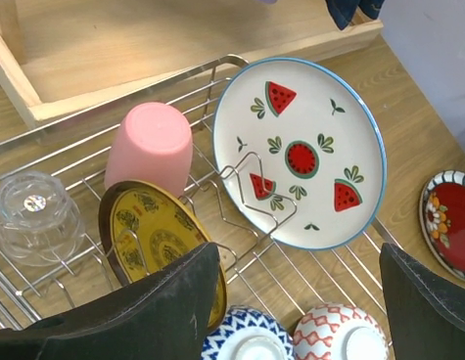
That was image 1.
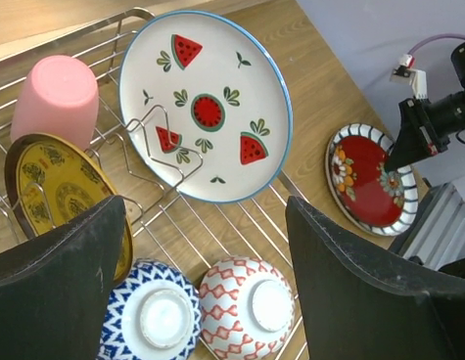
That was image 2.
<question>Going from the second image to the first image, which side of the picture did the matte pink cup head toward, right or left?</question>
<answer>right</answer>
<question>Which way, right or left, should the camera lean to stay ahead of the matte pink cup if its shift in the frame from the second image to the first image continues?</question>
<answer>right</answer>
